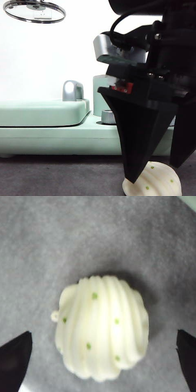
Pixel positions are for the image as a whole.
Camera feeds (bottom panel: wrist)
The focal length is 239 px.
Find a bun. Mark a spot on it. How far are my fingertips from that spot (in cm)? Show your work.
Where the fingertips would meet: pixel (106, 338), depth ≈ 12.3 cm
Bun: pixel (103, 332), depth ≈ 12.0 cm
Forward = object depth - fingertip depth = 12.0 - 12.3 = -0.3 cm
Right of the fingertips ≈ -0.1 cm
Down from the fingertips ≈ -0.4 cm
Distance = √(forward² + right² + down²) = √((-0.3)² + (-0.1)² + (-0.4)²) = 0.5 cm
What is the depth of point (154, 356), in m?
0.149
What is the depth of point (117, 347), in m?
0.121
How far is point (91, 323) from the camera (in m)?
0.121
